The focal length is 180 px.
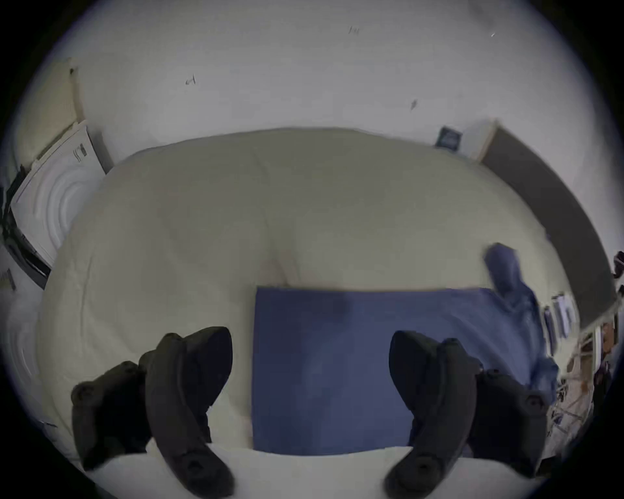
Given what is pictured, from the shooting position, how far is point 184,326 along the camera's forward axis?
0.618ft

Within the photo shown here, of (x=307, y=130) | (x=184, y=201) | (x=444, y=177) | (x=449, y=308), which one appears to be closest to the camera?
(x=449, y=308)

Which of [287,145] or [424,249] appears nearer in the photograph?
[424,249]

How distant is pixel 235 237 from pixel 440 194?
1.670ft

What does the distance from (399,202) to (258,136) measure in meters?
0.52

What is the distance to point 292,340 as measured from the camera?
19.4 centimetres

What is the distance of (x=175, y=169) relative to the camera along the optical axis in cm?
41.3

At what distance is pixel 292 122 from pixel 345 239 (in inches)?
25.46

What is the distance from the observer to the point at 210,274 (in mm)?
235

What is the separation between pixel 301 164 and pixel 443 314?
1.420 ft

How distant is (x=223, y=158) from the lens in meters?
0.45

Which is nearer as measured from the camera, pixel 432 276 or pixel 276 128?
pixel 432 276

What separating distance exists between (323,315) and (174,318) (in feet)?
0.65

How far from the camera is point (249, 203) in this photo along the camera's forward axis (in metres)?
0.33

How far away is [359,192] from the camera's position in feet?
1.22

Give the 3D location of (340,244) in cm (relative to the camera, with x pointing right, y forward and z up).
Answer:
(4.4, 28.2, 0.9)

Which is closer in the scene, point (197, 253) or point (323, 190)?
point (197, 253)

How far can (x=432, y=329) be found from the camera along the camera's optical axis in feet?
0.67

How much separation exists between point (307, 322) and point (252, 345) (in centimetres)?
7.1

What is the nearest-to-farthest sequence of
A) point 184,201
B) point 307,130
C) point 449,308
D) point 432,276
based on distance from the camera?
point 449,308, point 432,276, point 184,201, point 307,130

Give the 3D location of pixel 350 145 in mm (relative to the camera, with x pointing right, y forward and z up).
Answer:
(127, 542, 350)

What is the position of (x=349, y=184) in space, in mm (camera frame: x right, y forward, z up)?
(83, 387, 145)

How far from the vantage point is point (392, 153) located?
0.54 meters
